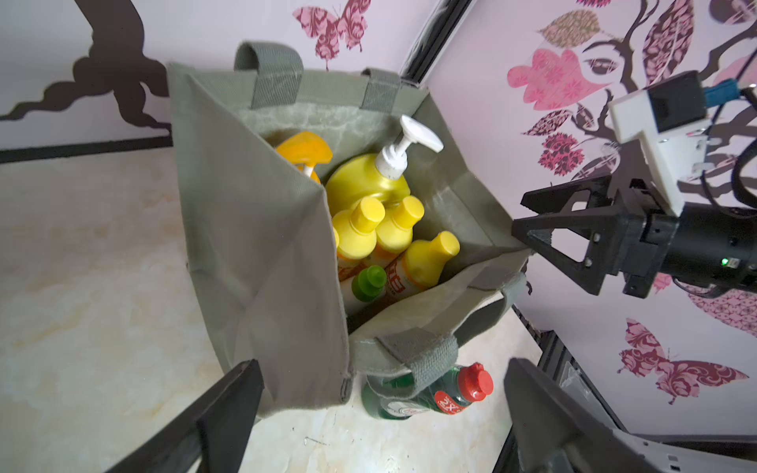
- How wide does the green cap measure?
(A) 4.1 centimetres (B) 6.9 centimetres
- (A)
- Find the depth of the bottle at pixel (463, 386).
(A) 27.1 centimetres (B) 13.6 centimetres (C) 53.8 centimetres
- (A)
